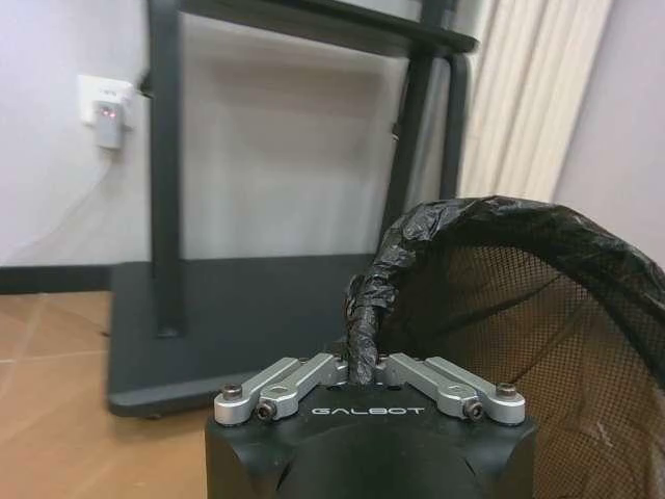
What's the depth to the spot at x=421, y=25 (meters)?
0.634

Determine the distance from the spot at x=99, y=437 to the spot at x=495, y=99. Measure in meters.
0.985

Taking the spot at x=581, y=230 as the closer one, how much farther is the spot at x=449, y=97 (meters)?
0.539

what depth is the spot at x=99, y=437 at
Measure in meters.
0.547

Nearer to camera: the spot at x=495, y=99, or the spot at x=451, y=396?
spot at x=451, y=396

what's the real distance the spot at x=449, y=97 to the spot at x=334, y=45
Measure in meters.
0.267

What distance separates the spot at x=334, y=45 from the camera (meters)?
0.847

Between the spot at x=421, y=25 and the spot at x=451, y=396, what's the distance (meters)?
0.647

